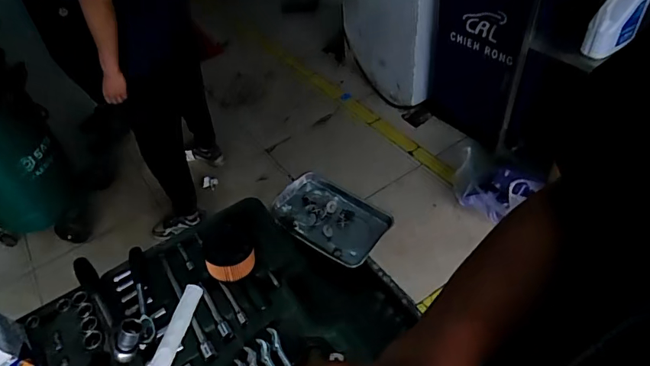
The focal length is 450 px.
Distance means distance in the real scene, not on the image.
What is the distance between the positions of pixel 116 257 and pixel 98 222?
18.4cm

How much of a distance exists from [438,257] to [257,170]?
3.500 feet

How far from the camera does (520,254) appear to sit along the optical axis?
0.451m

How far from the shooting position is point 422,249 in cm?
180.0

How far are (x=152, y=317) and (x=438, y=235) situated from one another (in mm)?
1298

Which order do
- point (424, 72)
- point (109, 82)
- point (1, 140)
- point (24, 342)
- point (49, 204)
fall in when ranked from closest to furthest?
1. point (24, 342)
2. point (109, 82)
3. point (1, 140)
4. point (49, 204)
5. point (424, 72)

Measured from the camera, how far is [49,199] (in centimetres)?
191.0

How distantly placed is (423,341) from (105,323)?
59.4 cm

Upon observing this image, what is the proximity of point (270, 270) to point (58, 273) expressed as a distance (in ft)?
4.699

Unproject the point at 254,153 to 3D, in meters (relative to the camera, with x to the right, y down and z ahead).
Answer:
(-0.374, -0.154, 2.402)

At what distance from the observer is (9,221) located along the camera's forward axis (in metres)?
1.836

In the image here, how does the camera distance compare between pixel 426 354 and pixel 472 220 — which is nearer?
pixel 426 354

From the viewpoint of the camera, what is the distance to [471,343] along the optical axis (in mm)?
385

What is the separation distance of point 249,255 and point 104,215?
1564mm

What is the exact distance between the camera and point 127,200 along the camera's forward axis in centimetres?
216.1

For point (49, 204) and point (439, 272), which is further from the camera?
point (49, 204)

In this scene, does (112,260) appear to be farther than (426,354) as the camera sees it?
Yes

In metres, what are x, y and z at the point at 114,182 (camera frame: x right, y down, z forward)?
(-1.045, -0.004, 2.197)

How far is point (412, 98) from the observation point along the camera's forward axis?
254.3cm

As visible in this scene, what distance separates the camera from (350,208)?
92.4cm

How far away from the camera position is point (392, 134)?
2382 millimetres

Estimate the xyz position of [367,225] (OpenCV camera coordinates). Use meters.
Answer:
(0.082, 0.084, 0.893)

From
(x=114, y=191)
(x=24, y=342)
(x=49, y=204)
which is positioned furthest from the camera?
(x=114, y=191)
